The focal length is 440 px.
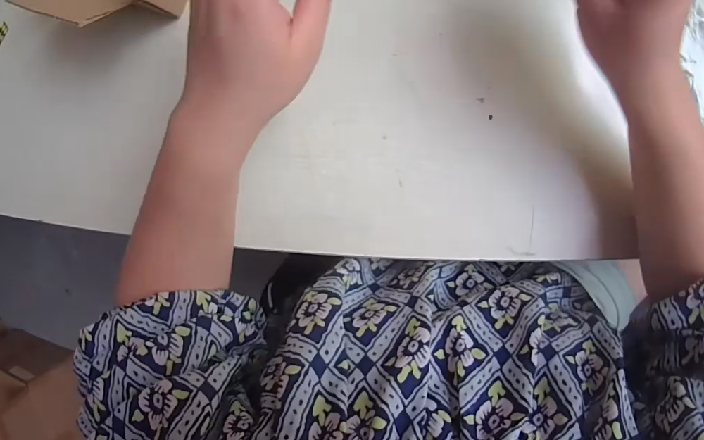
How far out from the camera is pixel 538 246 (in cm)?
32.3

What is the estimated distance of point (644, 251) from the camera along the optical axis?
279 mm

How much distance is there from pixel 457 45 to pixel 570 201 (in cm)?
15.2

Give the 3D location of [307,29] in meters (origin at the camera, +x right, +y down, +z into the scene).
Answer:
(-0.024, -0.097, 0.207)

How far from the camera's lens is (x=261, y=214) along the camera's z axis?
0.348m

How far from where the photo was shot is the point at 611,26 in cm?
17.4

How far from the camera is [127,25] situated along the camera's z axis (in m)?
0.343

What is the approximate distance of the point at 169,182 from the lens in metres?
0.247

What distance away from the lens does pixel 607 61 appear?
0.629 feet

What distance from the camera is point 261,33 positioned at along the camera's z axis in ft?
0.616

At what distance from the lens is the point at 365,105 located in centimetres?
32.5

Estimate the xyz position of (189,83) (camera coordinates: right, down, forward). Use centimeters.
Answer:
(-9.1, -7.3, 22.0)

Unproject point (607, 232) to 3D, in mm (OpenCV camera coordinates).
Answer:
(207, 16, 311)
